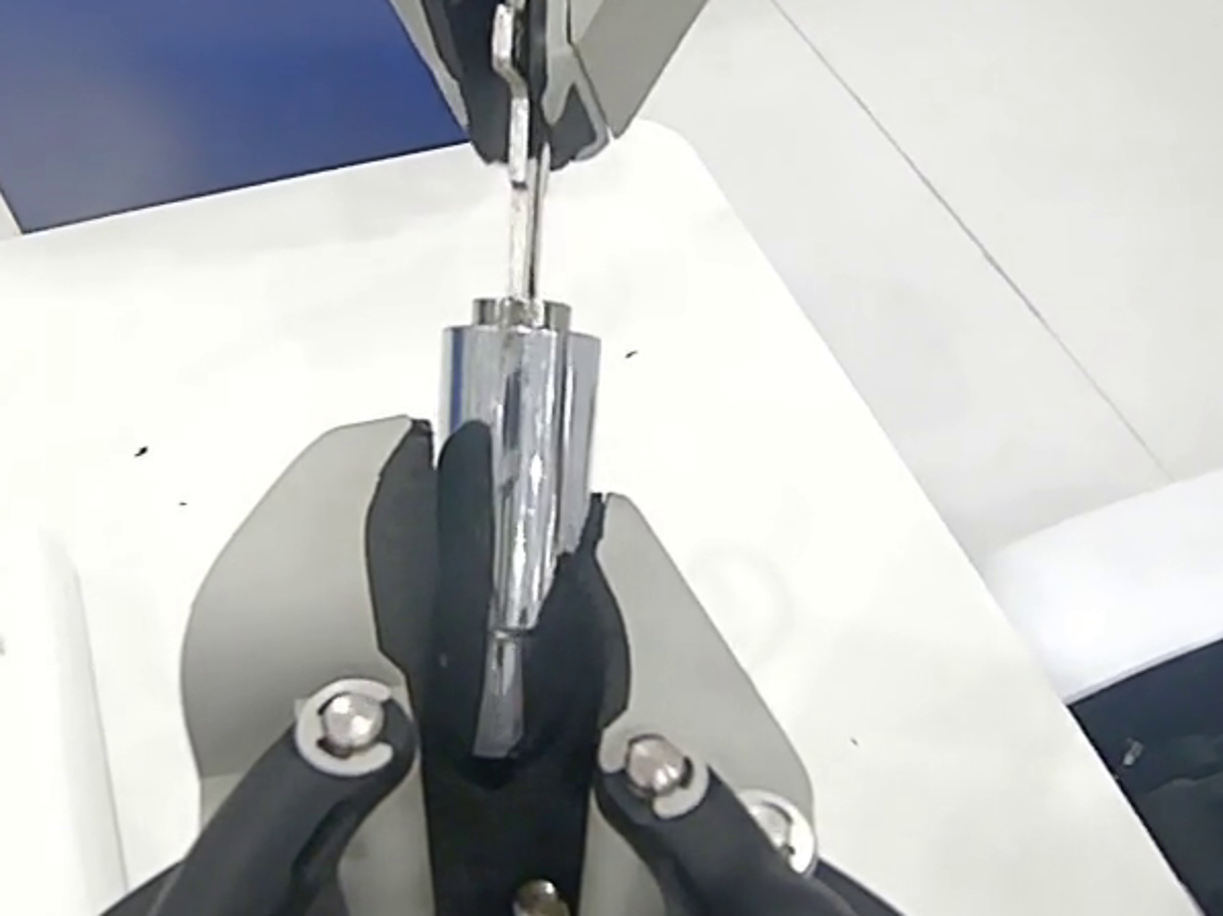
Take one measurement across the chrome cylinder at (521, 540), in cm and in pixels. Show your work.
Actual span ≈ 5.2 cm
Edges: (521, 301), (521, 741)
Span in pixels = 741 − 301 = 440 px
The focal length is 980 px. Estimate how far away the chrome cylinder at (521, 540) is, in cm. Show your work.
Depth = focal length × actual span ÷ span in pixels = 980 × 5.2 ÷ 440 = 11.6 cm
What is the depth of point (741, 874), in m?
0.079
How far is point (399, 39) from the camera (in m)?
0.604
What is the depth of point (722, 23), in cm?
181.5
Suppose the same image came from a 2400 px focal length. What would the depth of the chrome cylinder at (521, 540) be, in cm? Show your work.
Depth = focal length × actual span ÷ span in pixels = 2400 × 5.2 ÷ 440 = 28.4 cm
